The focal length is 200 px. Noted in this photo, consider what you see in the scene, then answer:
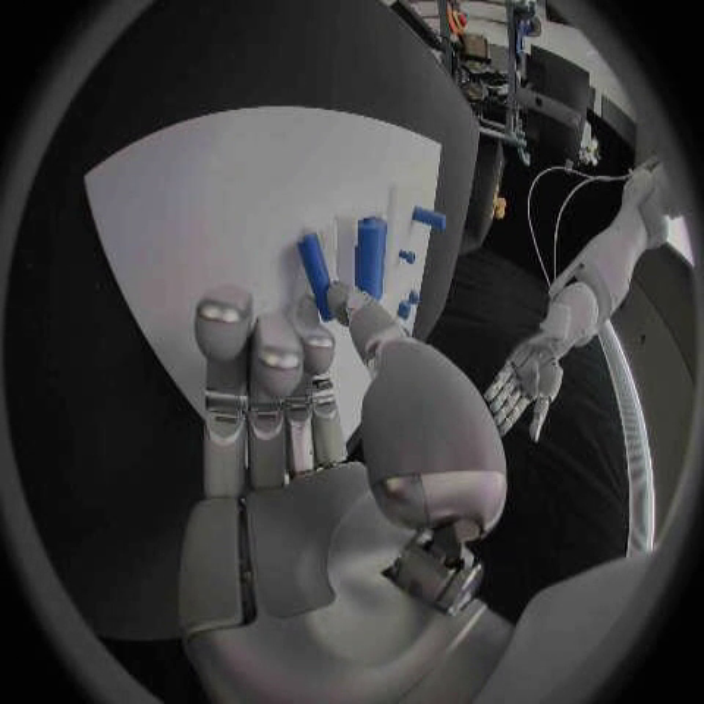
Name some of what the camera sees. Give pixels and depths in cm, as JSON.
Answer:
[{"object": "peg", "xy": [316, 273], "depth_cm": 12.7}, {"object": "thicker blue cylinder", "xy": [368, 254], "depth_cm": 15.5}]

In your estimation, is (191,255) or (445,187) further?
(445,187)

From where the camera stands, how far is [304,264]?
0.12 metres

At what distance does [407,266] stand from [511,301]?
92.57 inches

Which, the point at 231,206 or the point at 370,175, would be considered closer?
the point at 231,206

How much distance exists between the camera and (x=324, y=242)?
14.8 cm

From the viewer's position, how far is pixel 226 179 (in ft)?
0.26

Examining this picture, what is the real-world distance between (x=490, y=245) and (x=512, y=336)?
7.143ft

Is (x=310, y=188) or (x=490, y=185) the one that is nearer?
(x=310, y=188)

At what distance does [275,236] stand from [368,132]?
4.49 inches

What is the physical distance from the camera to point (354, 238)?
17.1 cm

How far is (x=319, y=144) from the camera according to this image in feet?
0.35

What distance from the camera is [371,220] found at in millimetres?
151

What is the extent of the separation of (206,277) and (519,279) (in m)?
3.41

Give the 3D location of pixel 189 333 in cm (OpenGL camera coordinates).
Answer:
(-9.0, 0.8, -9.3)

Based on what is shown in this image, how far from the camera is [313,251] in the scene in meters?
0.12

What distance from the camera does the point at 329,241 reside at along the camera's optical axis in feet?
0.49

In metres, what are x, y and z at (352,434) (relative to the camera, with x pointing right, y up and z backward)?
(0.014, -0.141, -0.403)
